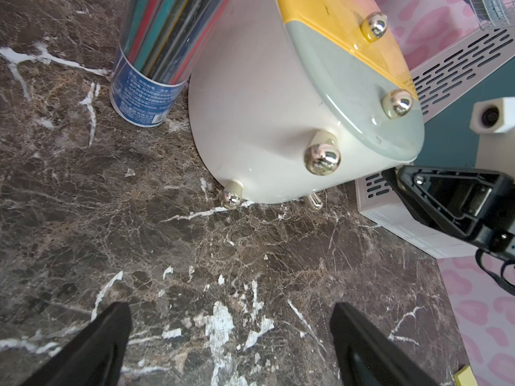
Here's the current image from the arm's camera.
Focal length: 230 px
Please work out how wide the knob at (375, 23) is.
=> ~0.024 m
What is the depth value of the knob at (375, 23)?
=> ~0.194 m
